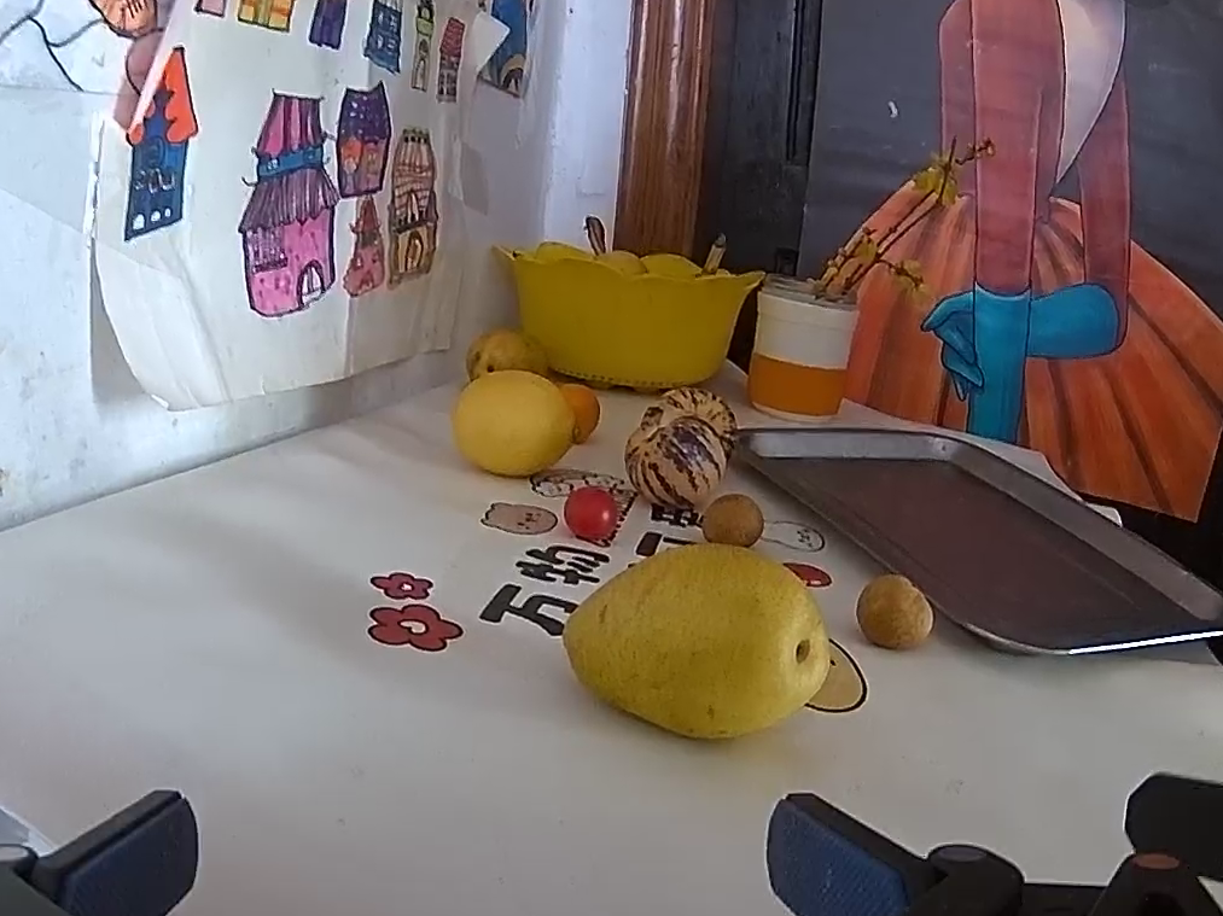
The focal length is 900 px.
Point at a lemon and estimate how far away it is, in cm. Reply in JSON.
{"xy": [511, 419], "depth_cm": 43.1}
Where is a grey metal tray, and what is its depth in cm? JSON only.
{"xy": [1007, 555], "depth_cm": 41.1}
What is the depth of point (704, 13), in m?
0.674
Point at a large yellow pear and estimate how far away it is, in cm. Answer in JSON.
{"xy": [705, 642], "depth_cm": 22.1}
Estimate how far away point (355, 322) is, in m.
0.472
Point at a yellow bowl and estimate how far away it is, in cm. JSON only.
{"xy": [605, 321], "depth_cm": 62.5}
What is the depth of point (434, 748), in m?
0.227
